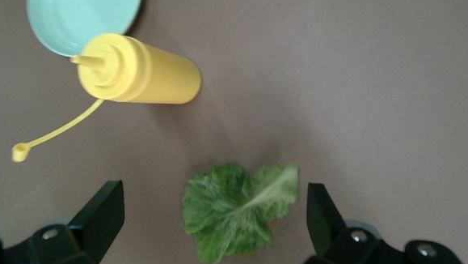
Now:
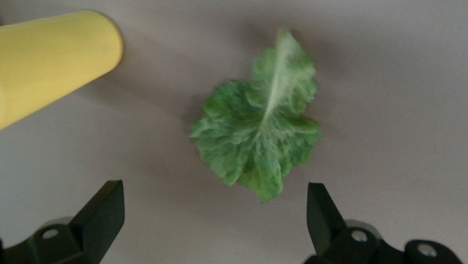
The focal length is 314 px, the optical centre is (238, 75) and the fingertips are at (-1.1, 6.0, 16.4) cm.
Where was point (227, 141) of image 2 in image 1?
[208, 202]
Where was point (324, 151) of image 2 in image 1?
[262, 258]
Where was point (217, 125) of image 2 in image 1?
[211, 187]
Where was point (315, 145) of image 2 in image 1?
[259, 249]
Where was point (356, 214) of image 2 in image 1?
out of view
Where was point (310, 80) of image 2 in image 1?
[288, 205]
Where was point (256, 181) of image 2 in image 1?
[204, 244]
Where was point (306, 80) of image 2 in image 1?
[285, 203]
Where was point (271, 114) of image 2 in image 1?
[249, 207]
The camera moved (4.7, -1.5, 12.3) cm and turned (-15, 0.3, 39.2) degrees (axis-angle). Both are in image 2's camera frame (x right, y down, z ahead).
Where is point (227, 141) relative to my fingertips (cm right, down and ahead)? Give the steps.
In image 1: (208, 202)
Lens distortion: small
With the camera's turn undone = (208, 202) rotated by (15, -0.3, -39.2) degrees = (264, 111)
Disparity in x = 264 − 227 = 37 px
Pixels from centre = 264 − 238 = 26 px
Depth = (focal length × move right − pixels from centre × move ahead) ÷ disparity = (314 × 4.7 − 26 × 12.3) ÷ 37 = (1475.8 − 319.8) ÷ 37 = 1156 ÷ 37 = 31.2 cm
Right of the camera = (x − centre x) × depth ÷ focal length = (227 − 238) × 31.2 ÷ 314 = -1.1 cm
Down from the camera = (y − centre y) × depth ÷ focal length = (141 − 75) × 31.2 ÷ 314 = 6.6 cm
From the fingertips = (right, down, depth) − fingertips = (-1.1, 6.6, 31.2) − (-1.1, 6.0, 16.4) = (0.0, 0.6, 14.8) cm
Is that point where the fingertips would close? no
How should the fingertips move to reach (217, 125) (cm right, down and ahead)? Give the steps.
In image 1: (211, 187)
Lens distortion: small
With the camera's turn undone = (211, 187) rotated by (15, -0.3, -39.2) degrees = (257, 99)
Disparity in x = 257 − 217 = 40 px
Pixels from centre = 257 − 238 = 19 px
Depth = (focal length × move right − pixels from centre × move ahead) ÷ disparity = (314 × 4.7 − 19 × 12.3) ÷ 40 = (1475.8 − 233.7) ÷ 40 = 1242.1 ÷ 40 = 31.1 cm
Right of the camera = (x − centre x) × depth ÷ focal length = (217 − 238) × 31.1 ÷ 314 = -2.1 cm
Down from the camera = (y − centre y) × depth ÷ focal length = (125 − 75) × 31.1 ÷ 314 = 5.0 cm
From the fingertips = (right, down, depth) − fingertips = (-2.1, 5.0, 31.1) − (-1.1, 6.0, 16.4) = (-1.0, -1.0, 14.7) cm
Is that point where the fingertips would close? no
